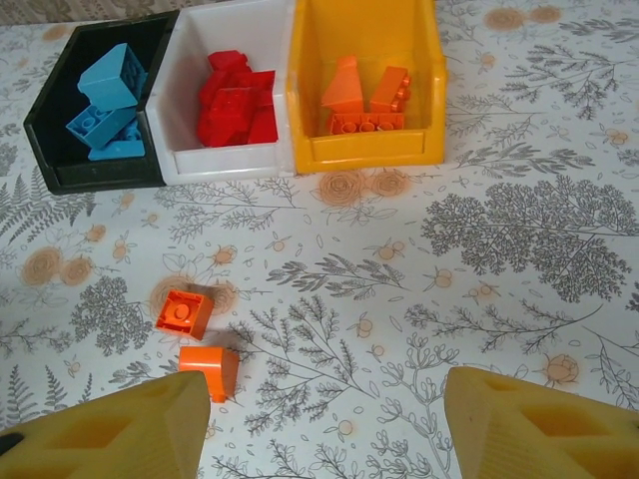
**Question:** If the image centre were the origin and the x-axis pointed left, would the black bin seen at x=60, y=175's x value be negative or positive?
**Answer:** positive

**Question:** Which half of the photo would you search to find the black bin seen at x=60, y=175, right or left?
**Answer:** left

